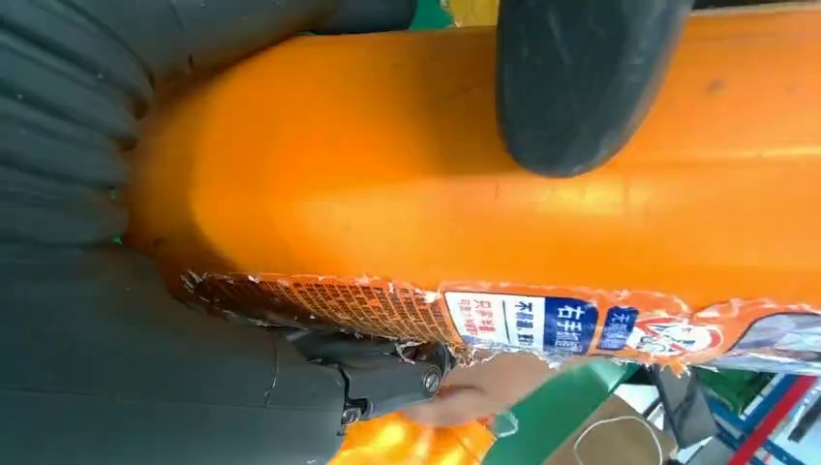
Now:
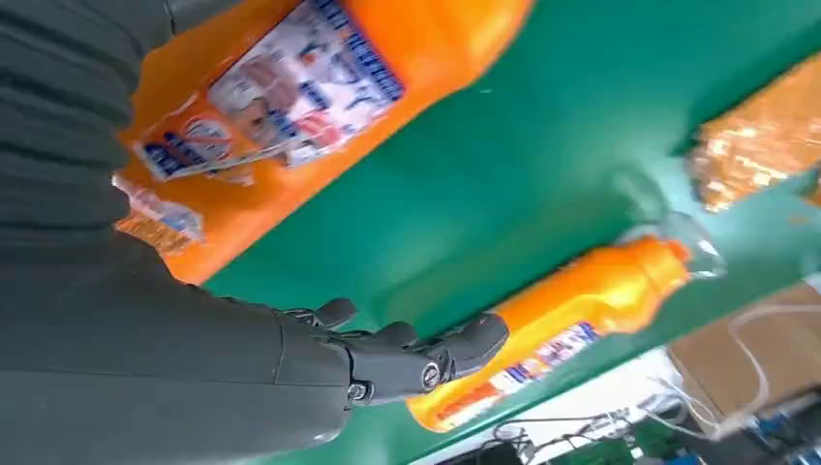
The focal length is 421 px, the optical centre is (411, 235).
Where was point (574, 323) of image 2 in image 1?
out of view
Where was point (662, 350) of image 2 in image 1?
out of view
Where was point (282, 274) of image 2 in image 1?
out of view
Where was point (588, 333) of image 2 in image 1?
out of view
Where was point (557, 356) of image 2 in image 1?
out of view
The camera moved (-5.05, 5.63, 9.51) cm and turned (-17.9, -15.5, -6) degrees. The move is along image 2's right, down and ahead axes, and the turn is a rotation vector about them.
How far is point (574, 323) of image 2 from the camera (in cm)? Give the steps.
Same point in image 1: out of view, so can't triangulate
Depth ≈ 35.6 cm
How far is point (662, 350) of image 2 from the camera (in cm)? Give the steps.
Same point in image 1: out of view, so can't triangulate
Depth ≈ 65.9 cm
